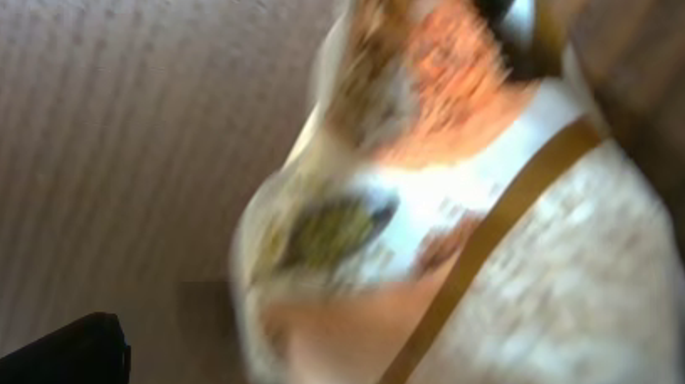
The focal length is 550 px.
Distance of the spot at 150,195 from the lens? (Unit: mm) A rough figure will do. Answer: Approximately 108 mm.
Distance of the spot at 7,317 from the lens? (Unit: mm) A rough figure will do. Answer: Approximately 125 mm.
Distance of the spot at 326,0 from the lens? (Unit: mm) A rough figure will do. Answer: Approximately 88 mm.
Distance of the spot at 5,242 from the lens? (Unit: mm) A rough figure will do. Answer: Approximately 117 mm.
Distance of the spot at 101,133 from the lens? (Unit: mm) A rough figure will do. Answer: Approximately 103 mm.
Distance of the spot at 66,29 from the lens? (Unit: mm) A rough figure will do. Answer: Approximately 96 mm.
Tell me how far into the scene the spot at 475,109 sits, measured from the camera. (Unit: mm) A rough figure will do. Answer: I'd estimate 75 mm.
